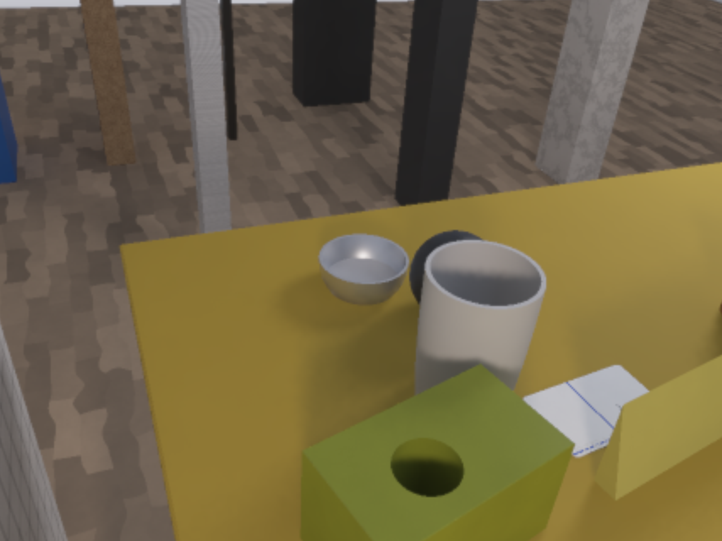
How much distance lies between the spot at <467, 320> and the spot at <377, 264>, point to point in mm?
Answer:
195
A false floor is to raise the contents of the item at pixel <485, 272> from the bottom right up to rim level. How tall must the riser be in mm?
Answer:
97
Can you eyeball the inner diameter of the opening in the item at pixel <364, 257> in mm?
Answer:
65
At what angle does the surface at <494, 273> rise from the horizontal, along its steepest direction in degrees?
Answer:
89
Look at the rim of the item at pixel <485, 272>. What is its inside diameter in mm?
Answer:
63
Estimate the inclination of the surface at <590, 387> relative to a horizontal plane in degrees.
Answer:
0
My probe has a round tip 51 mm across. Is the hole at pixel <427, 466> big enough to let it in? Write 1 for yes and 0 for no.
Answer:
0
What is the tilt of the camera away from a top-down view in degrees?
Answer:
56
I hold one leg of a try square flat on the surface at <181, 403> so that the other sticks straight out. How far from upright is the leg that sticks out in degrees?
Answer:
0
